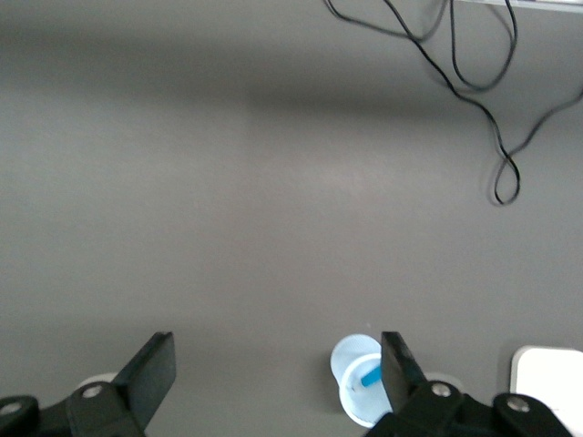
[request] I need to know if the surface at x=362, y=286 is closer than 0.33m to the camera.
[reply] no
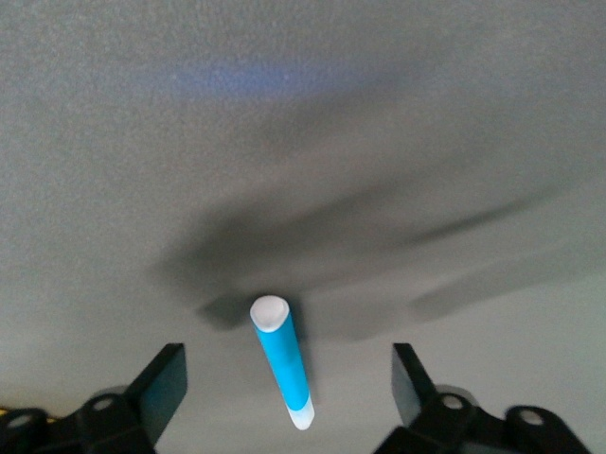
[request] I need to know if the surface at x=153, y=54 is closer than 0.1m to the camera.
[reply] yes
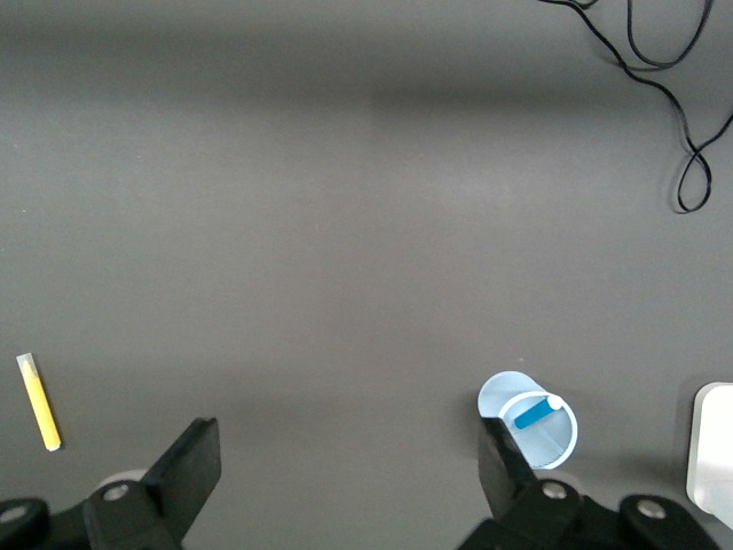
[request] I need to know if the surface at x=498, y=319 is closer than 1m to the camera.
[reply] yes
